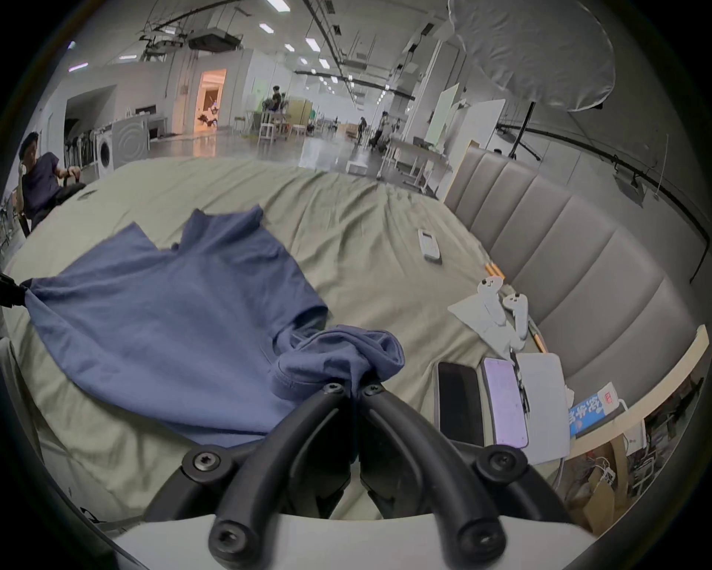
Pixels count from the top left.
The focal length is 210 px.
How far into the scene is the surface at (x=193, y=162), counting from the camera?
It's roughly 26.3 inches from the lens.
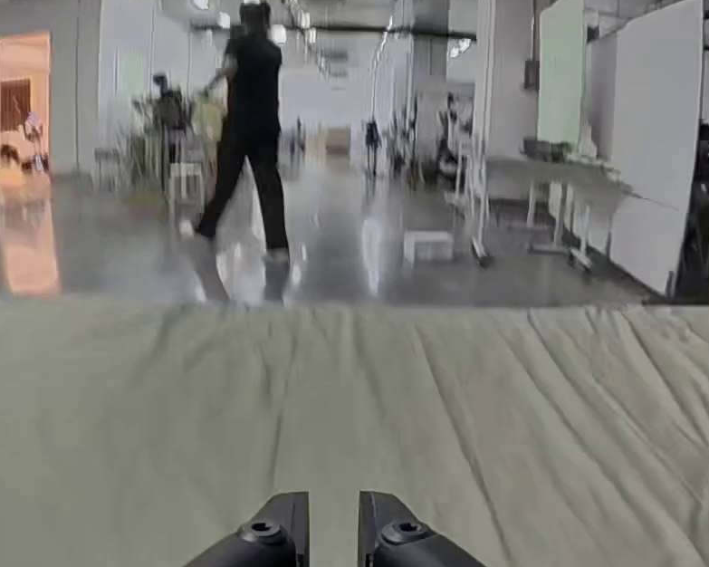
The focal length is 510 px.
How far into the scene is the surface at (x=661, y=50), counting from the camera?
It's roughly 103.0 inches from the lens.
